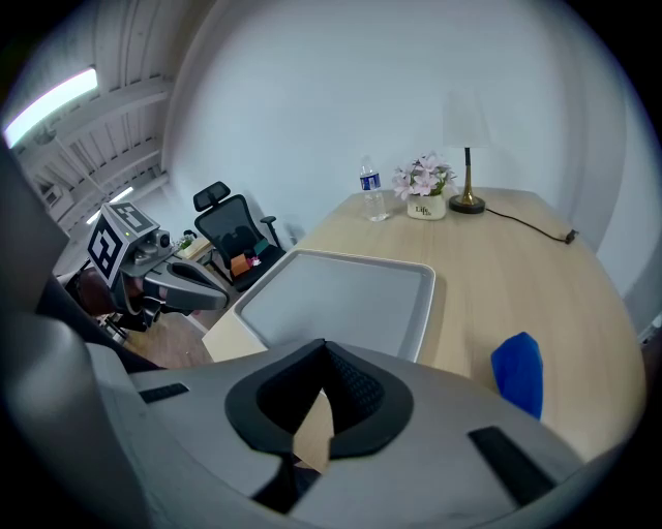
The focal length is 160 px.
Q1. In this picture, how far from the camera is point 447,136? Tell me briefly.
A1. Roughly 34.1 cm from the viewpoint.

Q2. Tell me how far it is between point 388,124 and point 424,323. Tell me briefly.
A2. Estimated: 86.7 cm.

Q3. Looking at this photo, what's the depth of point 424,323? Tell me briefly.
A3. Close to 18.5 cm.

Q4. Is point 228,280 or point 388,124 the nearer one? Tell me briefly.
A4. Point 388,124 is the nearer one.

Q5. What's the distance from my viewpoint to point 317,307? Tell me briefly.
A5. Its depth is about 29.7 cm.

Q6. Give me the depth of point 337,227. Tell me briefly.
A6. 59.0 cm.

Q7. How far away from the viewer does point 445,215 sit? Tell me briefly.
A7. Roughly 43.4 cm.

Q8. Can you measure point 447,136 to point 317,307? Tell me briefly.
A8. I get 62.9 cm.

